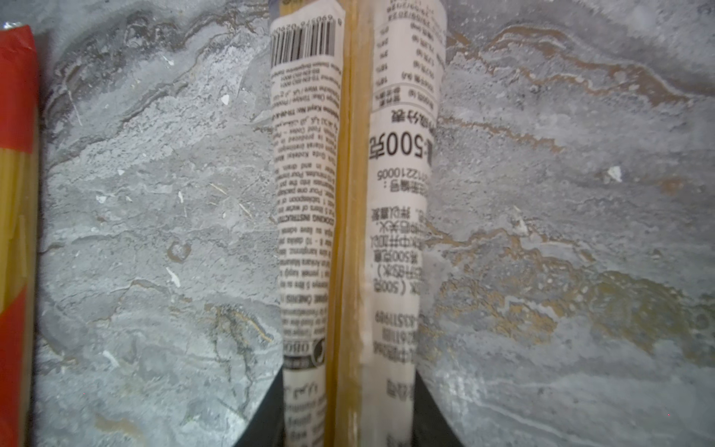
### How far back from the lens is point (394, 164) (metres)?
0.076m.

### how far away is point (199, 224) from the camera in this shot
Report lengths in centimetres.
13.9cm.

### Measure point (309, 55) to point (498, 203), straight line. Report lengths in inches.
4.0in.

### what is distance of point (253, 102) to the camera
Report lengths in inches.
5.6in.

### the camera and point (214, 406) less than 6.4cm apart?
No.

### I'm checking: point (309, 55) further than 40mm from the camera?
Yes.

